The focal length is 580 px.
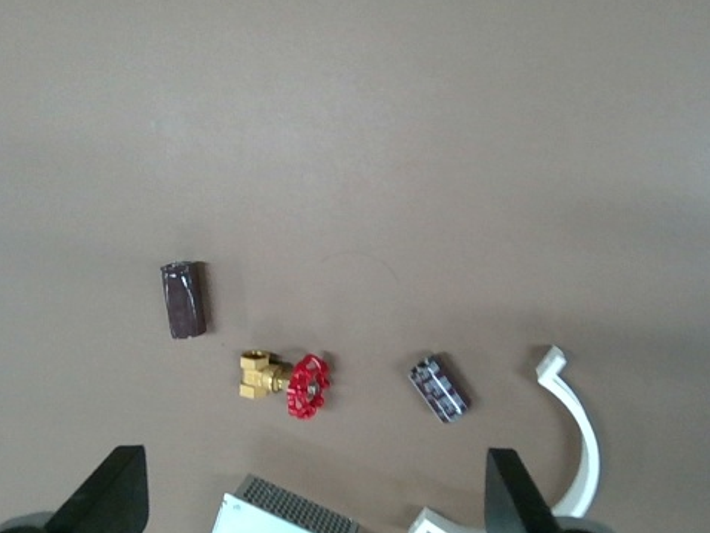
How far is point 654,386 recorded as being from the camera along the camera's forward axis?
1.435 feet

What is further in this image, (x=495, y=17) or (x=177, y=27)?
(x=177, y=27)

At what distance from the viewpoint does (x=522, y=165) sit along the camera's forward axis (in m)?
0.430

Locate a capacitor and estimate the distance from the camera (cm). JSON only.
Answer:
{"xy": [183, 300], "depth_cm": 47.2}

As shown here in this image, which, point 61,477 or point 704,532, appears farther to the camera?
point 61,477

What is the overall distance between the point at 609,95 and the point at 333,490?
1.271 ft

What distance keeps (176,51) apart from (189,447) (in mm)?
345

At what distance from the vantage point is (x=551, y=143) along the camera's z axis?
0.424 m

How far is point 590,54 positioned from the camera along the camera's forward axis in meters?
0.409

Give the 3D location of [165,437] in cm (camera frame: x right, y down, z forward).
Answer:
(-17.3, 15.6, 52.4)

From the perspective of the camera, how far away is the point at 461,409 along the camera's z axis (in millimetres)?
442

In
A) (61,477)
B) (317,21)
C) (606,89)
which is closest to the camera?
(606,89)

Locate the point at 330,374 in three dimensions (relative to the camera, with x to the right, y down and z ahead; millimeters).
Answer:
(-21, 91, 485)

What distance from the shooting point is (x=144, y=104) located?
0.477m

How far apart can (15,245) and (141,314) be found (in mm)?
136

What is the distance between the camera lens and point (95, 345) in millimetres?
523

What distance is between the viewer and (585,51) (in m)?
0.409

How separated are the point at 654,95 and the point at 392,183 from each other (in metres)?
0.196
